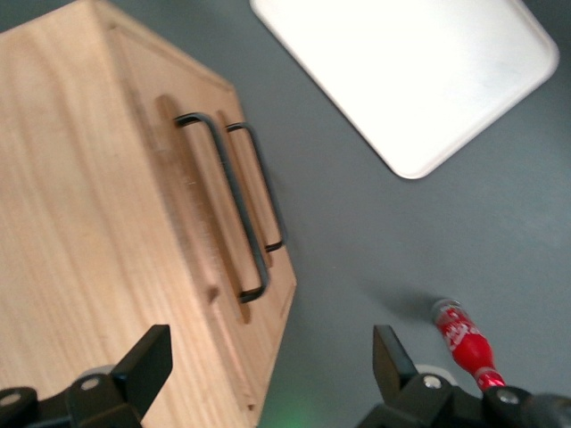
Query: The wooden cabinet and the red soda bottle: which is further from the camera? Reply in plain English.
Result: The red soda bottle is more distant.
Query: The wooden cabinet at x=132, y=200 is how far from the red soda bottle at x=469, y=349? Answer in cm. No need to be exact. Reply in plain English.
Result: It comes to 45 cm.
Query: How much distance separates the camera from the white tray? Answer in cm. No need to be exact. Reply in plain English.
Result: It's roughly 51 cm from the lens.
